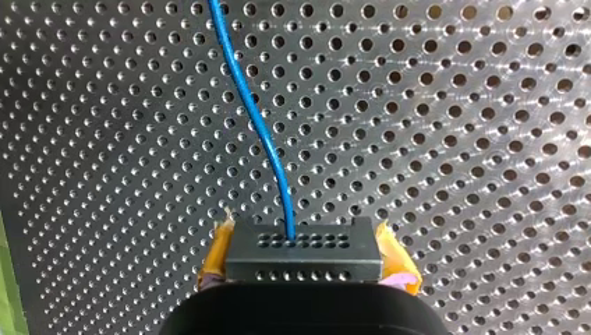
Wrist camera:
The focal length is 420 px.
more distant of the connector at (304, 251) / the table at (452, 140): the table
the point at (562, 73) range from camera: 25 centimeters
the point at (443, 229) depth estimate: 31 centimeters
